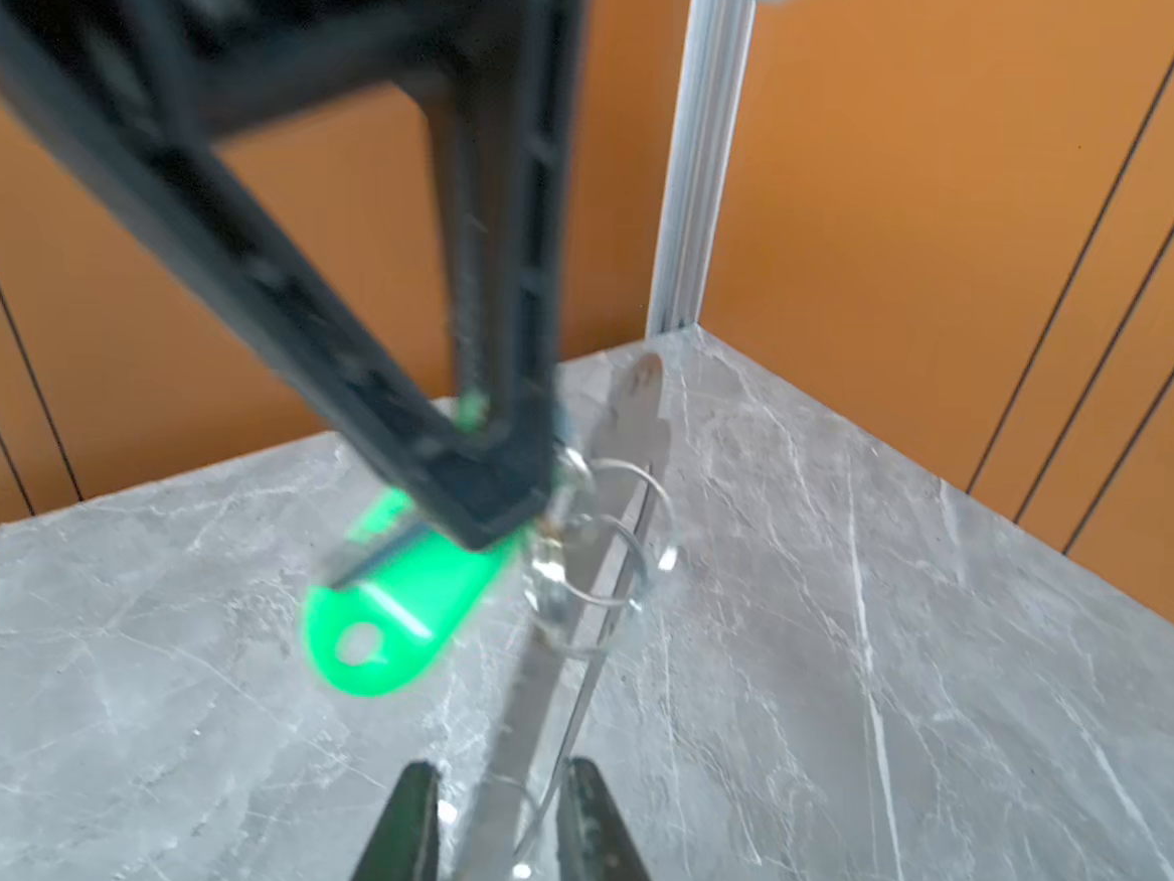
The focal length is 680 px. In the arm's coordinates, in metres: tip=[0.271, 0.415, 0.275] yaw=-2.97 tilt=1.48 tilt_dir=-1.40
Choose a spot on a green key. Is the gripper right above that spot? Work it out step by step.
Green key: pixel (400, 604)
Where the gripper would land: below the image
Offset right in the image ≈ -0.013 m
Offset up in the image ≈ 0.013 m
Image right, in the arm's axes = (cos(yaw), sin(yaw)) = (cos(-2.97), sin(-2.97)) = (-0.985, -0.171)
Image up, in the arm's axes = (-sin(yaw), cos(yaw)) = (0.171, -0.985)
Move = offset right × image right + offset up × image up = -0.013 × (-0.985, -0.171) + 0.013 × (0.171, -0.985) = (0.015, -0.011) m
Goal = tip + move = (0.271, 0.415) + (0.015, -0.011) = (0.286, 0.404) m
Length of the move = √(0.015² + (-0.011)²) = 0.019 m
Lined up (within 0.02 m)? 0.019 < 0.02, so yes
